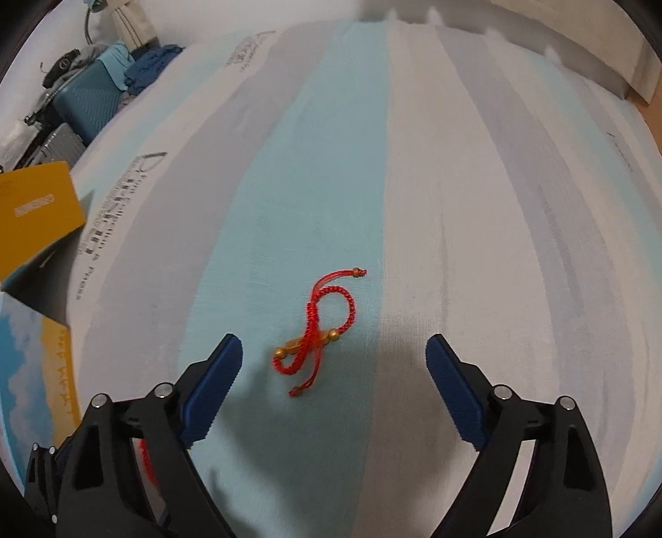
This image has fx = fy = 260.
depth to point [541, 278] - 17 centimetres
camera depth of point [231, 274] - 20 centimetres
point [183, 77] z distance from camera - 50 centimetres
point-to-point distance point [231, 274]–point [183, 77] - 72 centimetres
